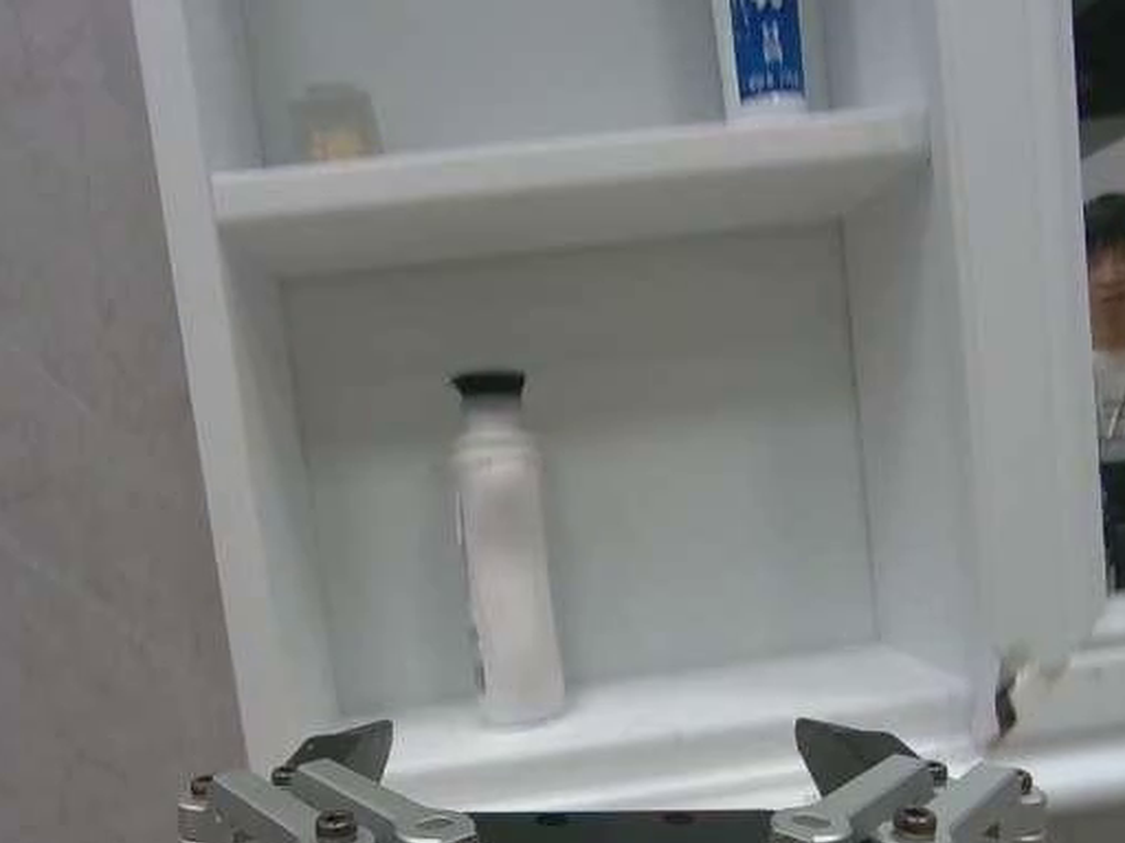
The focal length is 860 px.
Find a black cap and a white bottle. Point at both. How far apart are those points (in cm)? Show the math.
Black cap: at (482, 383), depth ~ 35.1 cm
White bottle: at (495, 451), depth ~ 34.7 cm
Difference in the image plane ~ 2.9 cm
Depth difference = 35.1 - 34.7 = 0.4 cm
Distance = sqrt(difference in the image plane**2 + depth difference**2) = sqrt(2.9**2 + 0.4**2) = 2.9 cm
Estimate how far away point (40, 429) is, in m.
0.395
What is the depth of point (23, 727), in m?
0.403
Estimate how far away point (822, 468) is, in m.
0.418
